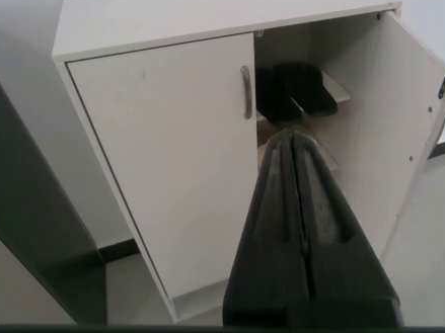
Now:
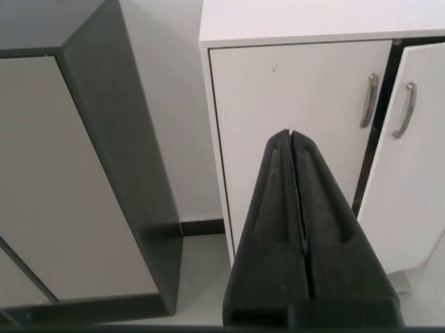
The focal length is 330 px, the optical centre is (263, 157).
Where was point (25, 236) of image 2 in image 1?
out of view
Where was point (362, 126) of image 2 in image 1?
[246, 117]
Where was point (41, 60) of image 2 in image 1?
out of view
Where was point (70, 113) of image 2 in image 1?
out of view
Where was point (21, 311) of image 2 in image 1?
out of view
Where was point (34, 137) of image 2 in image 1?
out of view
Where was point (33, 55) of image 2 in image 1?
out of view
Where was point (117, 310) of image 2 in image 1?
out of view
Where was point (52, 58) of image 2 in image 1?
out of view
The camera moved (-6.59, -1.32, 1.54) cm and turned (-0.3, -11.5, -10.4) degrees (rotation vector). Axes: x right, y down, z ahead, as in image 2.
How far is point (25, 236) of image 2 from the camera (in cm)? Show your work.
Match in image 1: out of view, so can't triangulate
Depth by eye ≈ 62.9 cm
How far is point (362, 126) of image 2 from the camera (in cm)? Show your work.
Match in image 1: (246, 117)
Lens distortion: small
Corrected for the turn = (246, 117) rotated by (0.3, 11.5, 10.4) degrees = (320, 118)
Shift in x = 320 - 362 = -42 px
Pixels from centre = 320 - 263 = 57 px
Depth = (focal length * move right - pixels from centre * move ahead) / shift = (330 * (-6.59) - 57 * 1.54) / (-42) = (-2174.7 - 87.78) / (-42) = -2262.48 / (-42) = 53.9 cm
